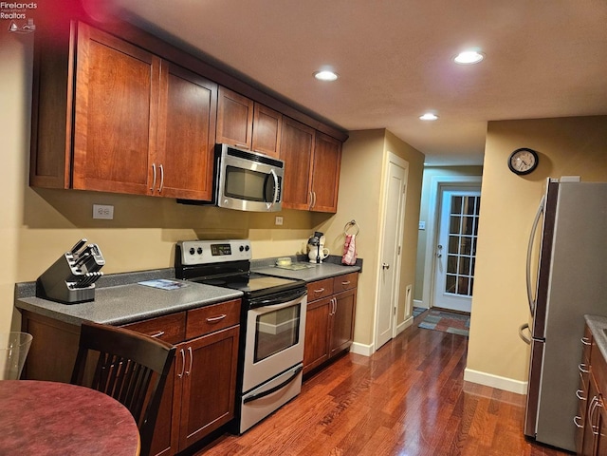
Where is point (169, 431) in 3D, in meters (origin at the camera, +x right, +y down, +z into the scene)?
(-0.66, 1.00, 1.93)

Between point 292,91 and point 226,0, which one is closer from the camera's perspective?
point 226,0

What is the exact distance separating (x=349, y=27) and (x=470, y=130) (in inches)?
90.4

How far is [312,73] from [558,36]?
1.30 metres

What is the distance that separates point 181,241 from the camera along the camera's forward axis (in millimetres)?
2615

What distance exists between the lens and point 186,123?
7.51 ft

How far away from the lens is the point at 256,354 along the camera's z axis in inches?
96.0

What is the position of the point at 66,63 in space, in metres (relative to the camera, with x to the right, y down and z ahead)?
(-1.04, -0.72, 1.73)

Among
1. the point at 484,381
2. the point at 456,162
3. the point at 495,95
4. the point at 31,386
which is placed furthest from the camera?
the point at 456,162

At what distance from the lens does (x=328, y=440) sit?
2.39 m

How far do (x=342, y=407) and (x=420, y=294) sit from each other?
3.77 meters

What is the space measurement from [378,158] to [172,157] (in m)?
2.21

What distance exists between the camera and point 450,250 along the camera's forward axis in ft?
20.1

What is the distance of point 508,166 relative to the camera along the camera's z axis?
324 centimetres

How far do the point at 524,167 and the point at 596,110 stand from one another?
0.59 m

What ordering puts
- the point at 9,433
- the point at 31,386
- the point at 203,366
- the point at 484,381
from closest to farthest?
the point at 9,433 → the point at 31,386 → the point at 203,366 → the point at 484,381

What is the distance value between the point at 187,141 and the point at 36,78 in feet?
2.49

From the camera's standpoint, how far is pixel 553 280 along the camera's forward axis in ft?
7.80

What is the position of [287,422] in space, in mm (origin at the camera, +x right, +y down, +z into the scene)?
(-102, 1265, 2562)

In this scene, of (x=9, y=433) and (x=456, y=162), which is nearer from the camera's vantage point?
(x=9, y=433)

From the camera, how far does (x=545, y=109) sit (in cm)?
291

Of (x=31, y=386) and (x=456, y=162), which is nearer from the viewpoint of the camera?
(x=31, y=386)

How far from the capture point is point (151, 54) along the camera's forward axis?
6.70ft
